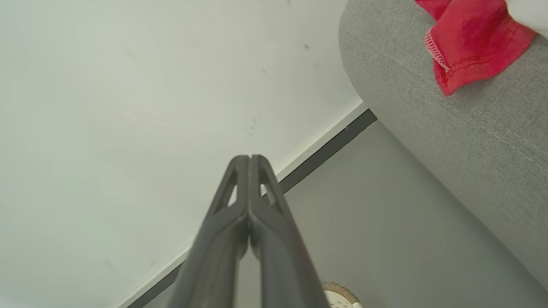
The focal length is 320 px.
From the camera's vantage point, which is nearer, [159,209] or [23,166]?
[23,166]

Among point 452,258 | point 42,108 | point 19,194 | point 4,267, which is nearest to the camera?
point 452,258

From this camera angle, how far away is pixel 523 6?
19.2cm

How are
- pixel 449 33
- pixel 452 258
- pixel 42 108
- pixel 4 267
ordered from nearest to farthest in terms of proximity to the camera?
pixel 449 33 → pixel 452 258 → pixel 42 108 → pixel 4 267

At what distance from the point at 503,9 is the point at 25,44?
655 mm

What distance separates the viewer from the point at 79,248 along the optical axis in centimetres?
84.4

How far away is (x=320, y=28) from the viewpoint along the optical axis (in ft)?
1.971

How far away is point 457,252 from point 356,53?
0.352 metres

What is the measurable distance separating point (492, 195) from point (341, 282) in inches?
17.51

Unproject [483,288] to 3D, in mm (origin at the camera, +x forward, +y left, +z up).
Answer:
(458, -294, -190)

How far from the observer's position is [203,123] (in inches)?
26.68

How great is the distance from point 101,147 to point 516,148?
2.287 ft

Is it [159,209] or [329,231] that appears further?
[159,209]

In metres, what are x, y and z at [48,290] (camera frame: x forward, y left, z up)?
(0.927, 0.682, -0.412)

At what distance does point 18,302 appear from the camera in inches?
36.77

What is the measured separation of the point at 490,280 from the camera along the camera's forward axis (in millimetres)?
458

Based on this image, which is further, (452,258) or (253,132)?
(253,132)

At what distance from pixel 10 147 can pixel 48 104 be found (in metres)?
0.144

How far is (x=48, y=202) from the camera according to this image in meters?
0.732

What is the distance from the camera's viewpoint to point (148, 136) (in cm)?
67.2

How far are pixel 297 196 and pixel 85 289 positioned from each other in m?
0.721

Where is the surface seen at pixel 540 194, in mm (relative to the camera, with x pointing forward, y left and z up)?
(193, -156, -24)

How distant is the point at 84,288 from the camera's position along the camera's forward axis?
3.126 feet
